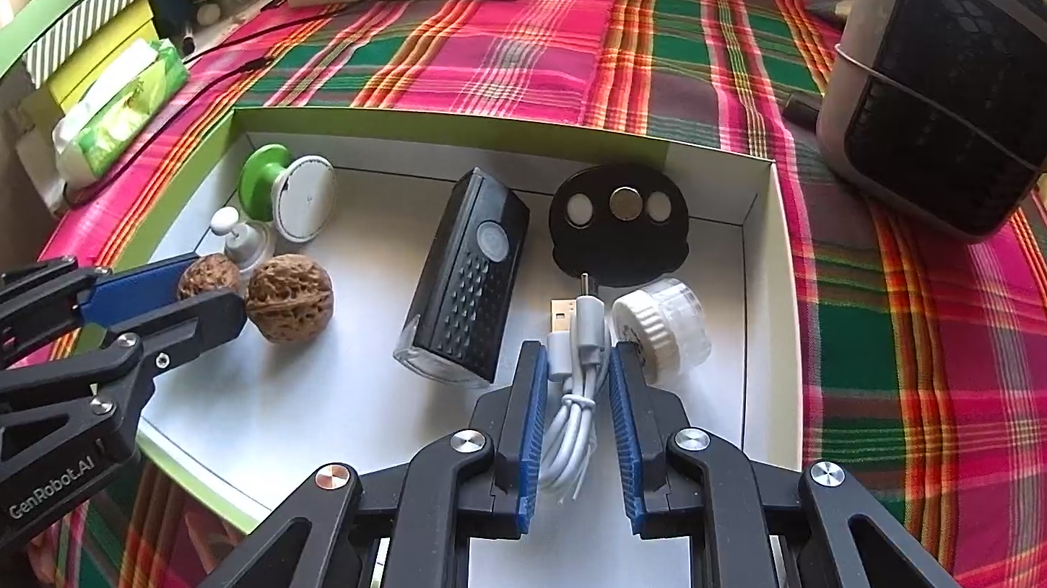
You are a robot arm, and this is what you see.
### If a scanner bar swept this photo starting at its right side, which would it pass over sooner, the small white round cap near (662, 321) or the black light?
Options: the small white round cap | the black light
the small white round cap

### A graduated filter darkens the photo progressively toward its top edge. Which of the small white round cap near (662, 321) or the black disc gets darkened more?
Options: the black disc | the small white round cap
the black disc

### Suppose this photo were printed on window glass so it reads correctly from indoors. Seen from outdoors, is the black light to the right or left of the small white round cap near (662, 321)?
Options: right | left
right

